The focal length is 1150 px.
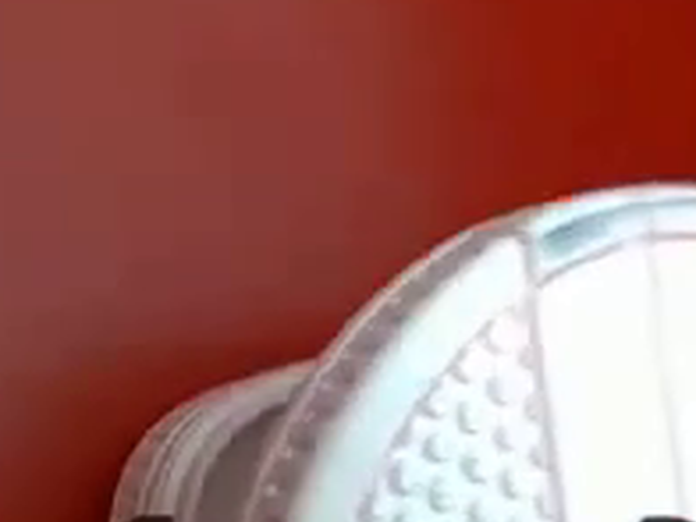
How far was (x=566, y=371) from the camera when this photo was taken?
15.7 centimetres

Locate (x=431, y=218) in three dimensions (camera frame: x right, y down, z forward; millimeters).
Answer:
(19, -9, 268)

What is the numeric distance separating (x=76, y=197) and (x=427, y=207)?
0.280 feet

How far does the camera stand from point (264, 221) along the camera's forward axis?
0.243m

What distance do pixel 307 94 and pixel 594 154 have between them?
0.087m

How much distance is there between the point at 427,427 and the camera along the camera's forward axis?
0.146 metres

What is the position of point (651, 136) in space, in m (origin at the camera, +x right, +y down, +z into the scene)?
(0.081, -0.033, 0.317)

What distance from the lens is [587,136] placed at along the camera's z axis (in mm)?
302

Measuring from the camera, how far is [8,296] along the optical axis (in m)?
0.209

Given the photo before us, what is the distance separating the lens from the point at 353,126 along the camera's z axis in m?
0.261

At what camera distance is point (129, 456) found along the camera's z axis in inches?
8.26

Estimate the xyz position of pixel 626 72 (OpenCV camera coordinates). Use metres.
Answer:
(0.074, -0.050, 0.317)

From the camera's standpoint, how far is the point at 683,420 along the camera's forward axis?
170 millimetres

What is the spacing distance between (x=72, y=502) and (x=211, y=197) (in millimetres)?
69

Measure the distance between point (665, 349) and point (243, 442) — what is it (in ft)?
0.217

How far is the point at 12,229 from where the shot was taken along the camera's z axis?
0.212 m
